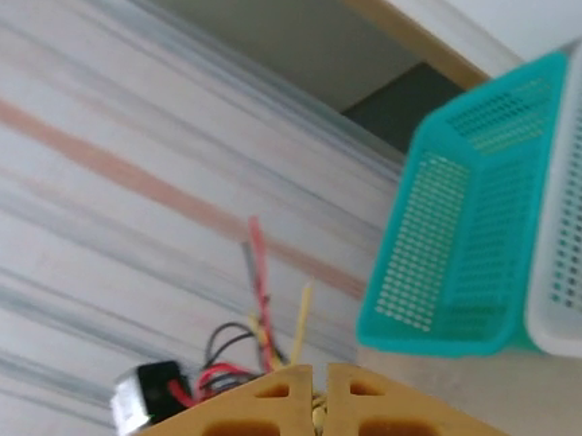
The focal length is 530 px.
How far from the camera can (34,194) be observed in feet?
2.480

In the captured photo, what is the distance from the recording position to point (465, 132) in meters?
0.749

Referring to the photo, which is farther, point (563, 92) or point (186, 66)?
point (186, 66)

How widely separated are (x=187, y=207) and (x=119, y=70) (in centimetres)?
23.6

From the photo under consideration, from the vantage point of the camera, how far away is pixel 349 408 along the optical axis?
7.6cm

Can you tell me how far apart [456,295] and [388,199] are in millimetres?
338

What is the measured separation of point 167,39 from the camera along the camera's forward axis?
0.855 meters

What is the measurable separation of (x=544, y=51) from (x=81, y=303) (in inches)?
29.28

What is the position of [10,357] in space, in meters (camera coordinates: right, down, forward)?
(-0.366, 0.182, 0.717)

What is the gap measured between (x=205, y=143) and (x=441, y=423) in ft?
2.708

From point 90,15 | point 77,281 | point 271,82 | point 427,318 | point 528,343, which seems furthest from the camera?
point 271,82

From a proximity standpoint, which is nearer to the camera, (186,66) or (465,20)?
(465,20)

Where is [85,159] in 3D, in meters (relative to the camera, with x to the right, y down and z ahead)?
(-0.300, -0.086, 0.790)

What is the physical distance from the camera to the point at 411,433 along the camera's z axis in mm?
73

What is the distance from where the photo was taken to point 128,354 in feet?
2.547

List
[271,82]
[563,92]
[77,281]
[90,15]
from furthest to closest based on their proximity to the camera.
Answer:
[271,82]
[90,15]
[77,281]
[563,92]

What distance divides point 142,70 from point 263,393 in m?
0.833

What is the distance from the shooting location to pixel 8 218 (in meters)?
0.739

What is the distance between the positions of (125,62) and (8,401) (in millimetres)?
506

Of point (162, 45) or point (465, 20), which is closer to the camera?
point (465, 20)

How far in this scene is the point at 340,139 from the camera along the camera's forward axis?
3.155ft

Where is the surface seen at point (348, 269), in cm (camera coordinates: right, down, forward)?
(10.2, 9.1, 94.2)

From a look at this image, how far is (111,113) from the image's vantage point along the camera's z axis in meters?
0.812
